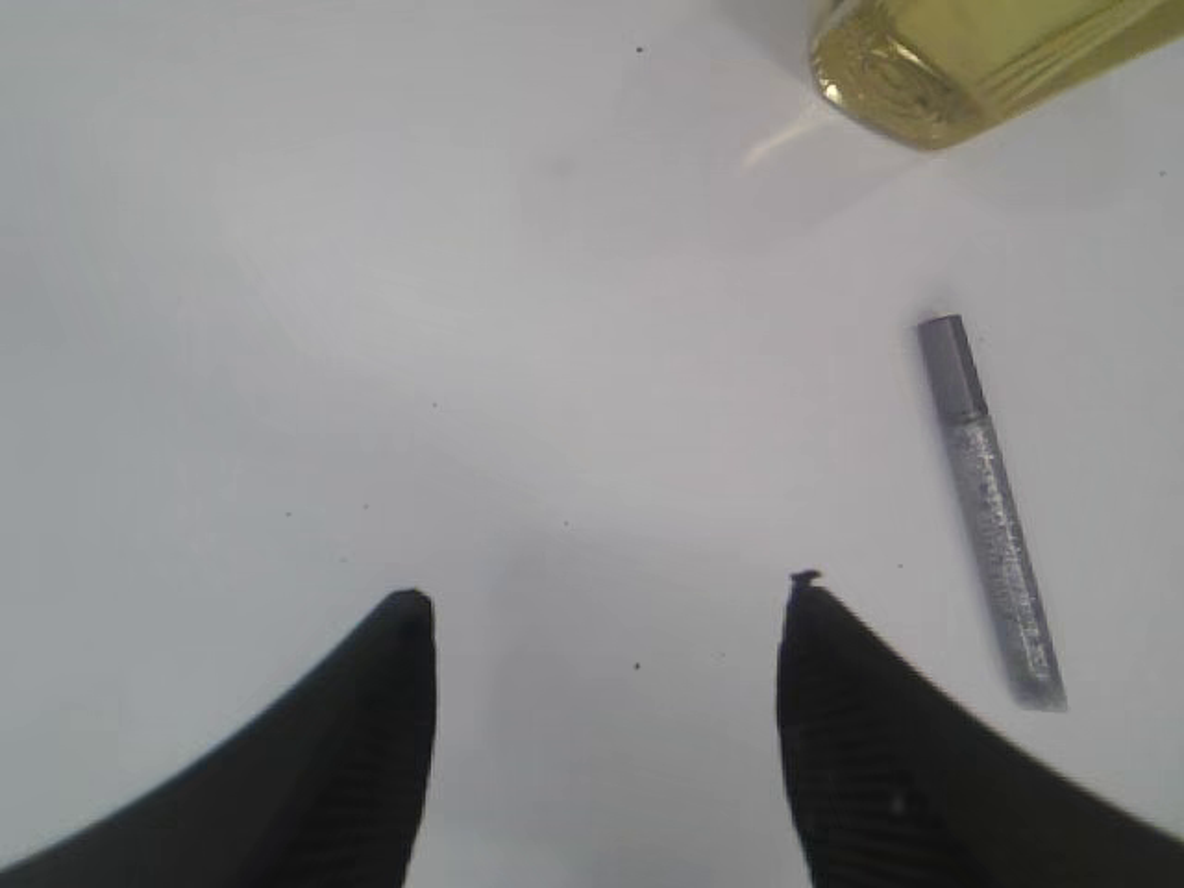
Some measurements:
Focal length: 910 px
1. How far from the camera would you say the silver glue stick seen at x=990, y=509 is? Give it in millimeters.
280 millimeters
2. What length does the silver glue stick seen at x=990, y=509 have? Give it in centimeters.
12.5 centimeters
